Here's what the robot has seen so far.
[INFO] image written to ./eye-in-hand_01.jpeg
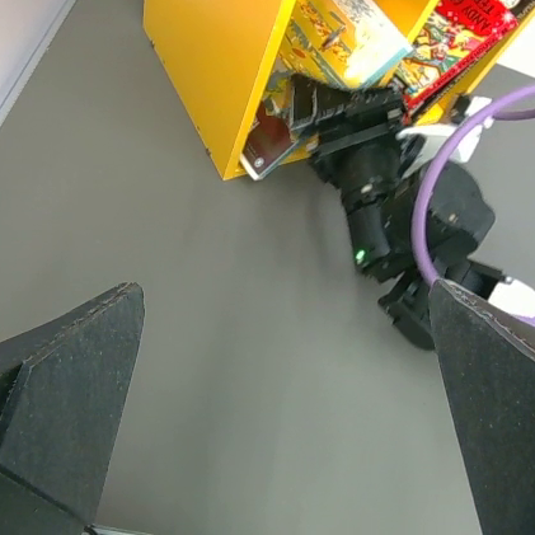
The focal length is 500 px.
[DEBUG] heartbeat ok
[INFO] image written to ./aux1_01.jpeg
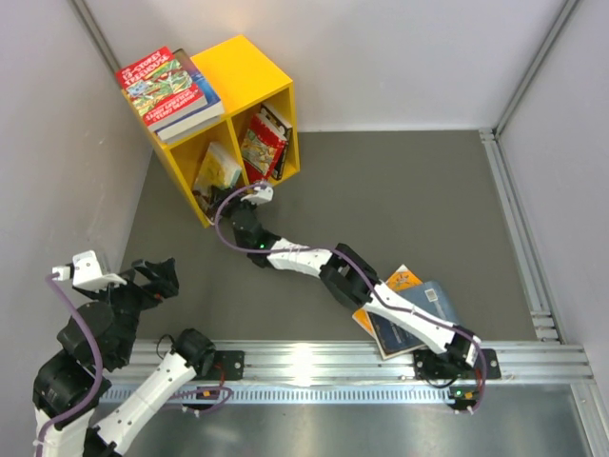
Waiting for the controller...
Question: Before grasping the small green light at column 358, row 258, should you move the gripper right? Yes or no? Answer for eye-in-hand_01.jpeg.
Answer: Yes.

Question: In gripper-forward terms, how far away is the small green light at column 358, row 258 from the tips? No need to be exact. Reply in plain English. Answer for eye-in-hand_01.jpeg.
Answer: Projected onto the approach axis, the distance from the fingertips to the small green light at column 358, row 258 comes to 7 in.

